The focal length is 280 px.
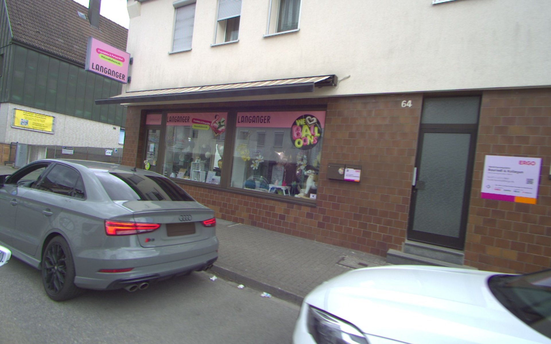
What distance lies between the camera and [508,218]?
4.57 meters

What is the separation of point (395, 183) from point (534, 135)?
2167mm

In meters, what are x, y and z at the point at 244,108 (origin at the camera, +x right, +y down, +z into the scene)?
(-0.85, -1.84, 7.59)

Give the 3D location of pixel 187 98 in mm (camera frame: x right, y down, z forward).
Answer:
(-2114, -1855, 6738)

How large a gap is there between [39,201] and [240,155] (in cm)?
527

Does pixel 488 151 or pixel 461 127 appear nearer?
pixel 488 151

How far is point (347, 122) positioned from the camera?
6025 millimetres

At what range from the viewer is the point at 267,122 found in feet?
23.6

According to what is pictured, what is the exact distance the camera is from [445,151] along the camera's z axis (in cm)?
527

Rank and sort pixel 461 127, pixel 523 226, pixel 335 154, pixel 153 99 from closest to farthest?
pixel 523 226
pixel 461 127
pixel 335 154
pixel 153 99

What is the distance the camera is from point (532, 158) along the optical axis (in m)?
4.45

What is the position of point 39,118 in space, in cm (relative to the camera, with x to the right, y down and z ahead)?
(-1451, -359, 1729)

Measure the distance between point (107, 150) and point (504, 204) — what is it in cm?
2165

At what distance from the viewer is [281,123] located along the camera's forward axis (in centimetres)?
701

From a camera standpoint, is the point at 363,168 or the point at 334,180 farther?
the point at 334,180

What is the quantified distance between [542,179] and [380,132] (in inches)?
102

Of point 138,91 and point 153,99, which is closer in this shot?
point 153,99

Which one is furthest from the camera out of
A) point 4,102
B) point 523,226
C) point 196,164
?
point 4,102

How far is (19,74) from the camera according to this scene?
16.3 meters

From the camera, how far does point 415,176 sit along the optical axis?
537 cm

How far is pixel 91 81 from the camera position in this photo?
1952 cm

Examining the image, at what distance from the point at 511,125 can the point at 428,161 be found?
1321 mm

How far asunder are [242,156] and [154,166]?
3395 millimetres
